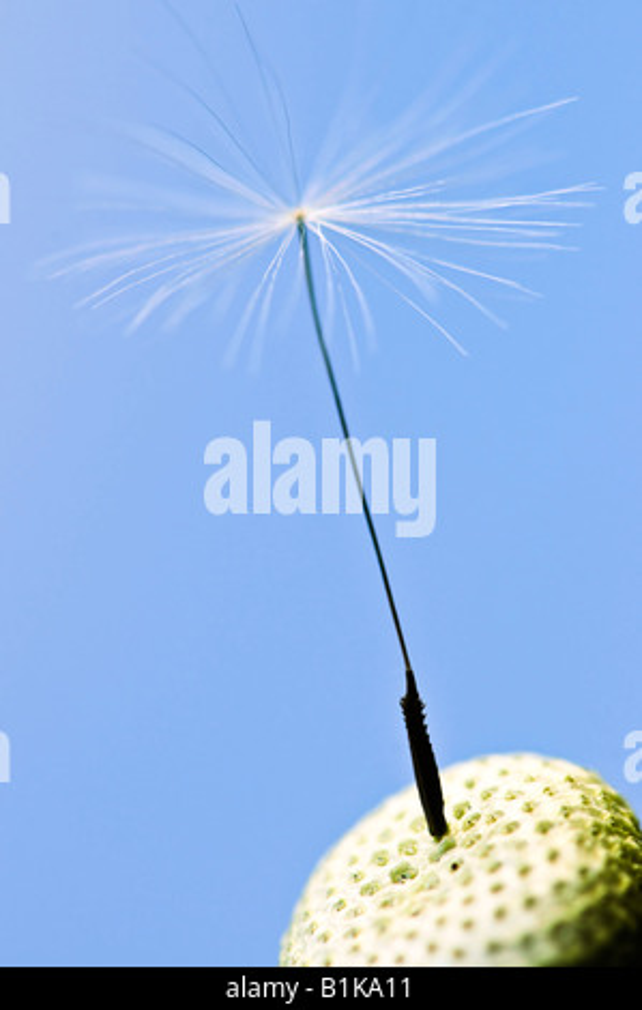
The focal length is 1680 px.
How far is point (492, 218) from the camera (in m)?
0.038
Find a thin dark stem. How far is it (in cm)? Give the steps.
Pixel: (411, 684)
Opposite edges: (299, 220), (441, 834)
Size in pixels = √((441 − 299)² + (834 − 220)²) = 630 px
Actual size ≈ 1.2 cm
Distance from the camera = focal length × actual size ÷ size in pixels = 1680 × 1.2 ÷ 630 = 3.2 cm
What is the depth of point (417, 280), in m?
0.038
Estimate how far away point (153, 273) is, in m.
0.038
